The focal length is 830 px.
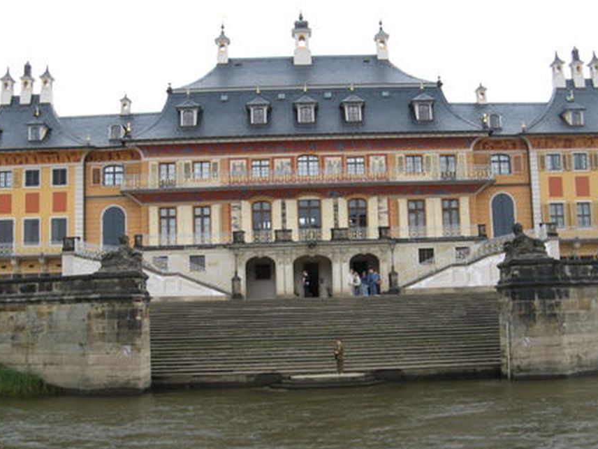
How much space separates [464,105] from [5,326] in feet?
117

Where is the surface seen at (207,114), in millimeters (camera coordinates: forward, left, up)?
(48198, 5299, 6416)

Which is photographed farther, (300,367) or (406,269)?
(406,269)

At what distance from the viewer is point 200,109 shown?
157 ft

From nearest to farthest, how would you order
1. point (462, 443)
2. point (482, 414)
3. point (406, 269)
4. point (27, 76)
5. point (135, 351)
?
1. point (462, 443)
2. point (482, 414)
3. point (135, 351)
4. point (406, 269)
5. point (27, 76)

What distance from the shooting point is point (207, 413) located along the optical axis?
19642 mm

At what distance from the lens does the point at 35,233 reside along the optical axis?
47.4 metres

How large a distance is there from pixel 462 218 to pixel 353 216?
6022 mm

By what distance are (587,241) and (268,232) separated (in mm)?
18036

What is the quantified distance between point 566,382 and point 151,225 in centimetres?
2728

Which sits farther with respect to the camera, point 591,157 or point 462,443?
point 591,157

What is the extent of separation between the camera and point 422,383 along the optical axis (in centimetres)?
2420

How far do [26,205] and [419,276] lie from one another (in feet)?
75.5

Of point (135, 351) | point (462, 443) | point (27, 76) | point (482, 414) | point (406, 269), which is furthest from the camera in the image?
point (27, 76)

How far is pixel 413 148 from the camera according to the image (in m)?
46.7

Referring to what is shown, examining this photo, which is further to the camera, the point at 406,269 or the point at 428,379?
the point at 406,269

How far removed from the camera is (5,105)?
5213 centimetres

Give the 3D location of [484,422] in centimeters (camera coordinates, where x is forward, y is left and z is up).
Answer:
(1747, -390, -416)

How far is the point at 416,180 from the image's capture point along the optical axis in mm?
45879

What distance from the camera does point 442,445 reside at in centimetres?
1525

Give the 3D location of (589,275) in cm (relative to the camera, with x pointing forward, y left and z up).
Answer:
(2622, -916, -161)

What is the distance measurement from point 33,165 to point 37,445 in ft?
112

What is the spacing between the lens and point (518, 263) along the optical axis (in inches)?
1002
